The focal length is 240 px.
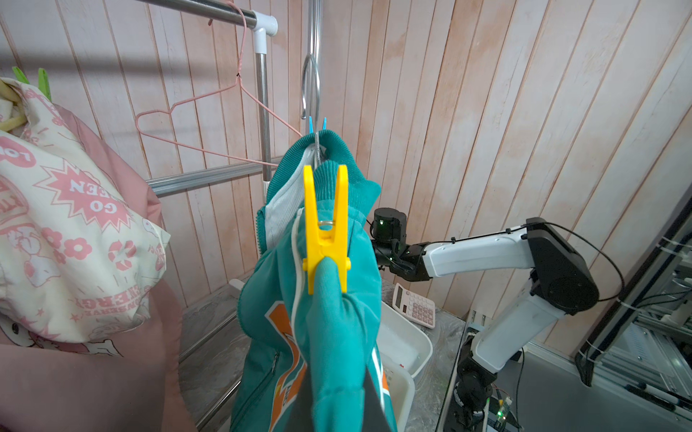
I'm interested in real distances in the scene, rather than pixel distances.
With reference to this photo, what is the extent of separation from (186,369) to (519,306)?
729 mm

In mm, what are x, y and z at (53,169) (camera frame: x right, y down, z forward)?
(-228, -39, 192)

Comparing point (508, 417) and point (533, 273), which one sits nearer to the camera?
point (533, 273)

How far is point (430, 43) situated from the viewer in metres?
0.684

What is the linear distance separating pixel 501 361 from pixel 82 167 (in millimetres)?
731

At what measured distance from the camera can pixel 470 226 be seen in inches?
30.39

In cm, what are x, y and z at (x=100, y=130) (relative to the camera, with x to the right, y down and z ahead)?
(-50.1, -17.8, 50.6)

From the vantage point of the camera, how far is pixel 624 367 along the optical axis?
62.0cm

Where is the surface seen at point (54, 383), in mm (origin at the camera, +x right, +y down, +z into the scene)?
(-242, 129, 205)

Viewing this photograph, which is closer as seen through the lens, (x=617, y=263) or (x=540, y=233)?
(x=540, y=233)

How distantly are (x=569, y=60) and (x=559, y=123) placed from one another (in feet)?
0.410

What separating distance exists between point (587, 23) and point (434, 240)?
600 millimetres

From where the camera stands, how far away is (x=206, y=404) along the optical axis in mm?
520

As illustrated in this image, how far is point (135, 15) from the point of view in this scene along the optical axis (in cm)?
50.3

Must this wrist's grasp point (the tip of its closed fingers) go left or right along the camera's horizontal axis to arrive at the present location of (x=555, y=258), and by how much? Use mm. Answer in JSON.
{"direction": "right", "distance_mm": 329}

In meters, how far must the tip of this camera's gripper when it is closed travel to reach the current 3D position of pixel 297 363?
0.057

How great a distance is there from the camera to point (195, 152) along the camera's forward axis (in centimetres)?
67.3

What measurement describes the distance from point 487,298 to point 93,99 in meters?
1.141

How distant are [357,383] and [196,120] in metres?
0.764

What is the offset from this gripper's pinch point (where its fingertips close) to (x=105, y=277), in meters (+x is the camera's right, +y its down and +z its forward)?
(-0.204, -0.005, 0.114)

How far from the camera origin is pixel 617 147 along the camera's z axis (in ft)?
1.785

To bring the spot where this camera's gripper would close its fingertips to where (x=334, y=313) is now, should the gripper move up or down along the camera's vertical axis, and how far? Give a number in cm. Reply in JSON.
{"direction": "up", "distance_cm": 2.3}

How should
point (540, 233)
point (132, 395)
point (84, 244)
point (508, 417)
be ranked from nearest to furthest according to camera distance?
point (84, 244)
point (132, 395)
point (540, 233)
point (508, 417)

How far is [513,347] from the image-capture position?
0.466 meters

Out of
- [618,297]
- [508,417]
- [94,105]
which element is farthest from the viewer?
[618,297]

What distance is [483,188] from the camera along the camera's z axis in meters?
0.719

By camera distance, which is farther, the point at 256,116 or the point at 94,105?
the point at 256,116
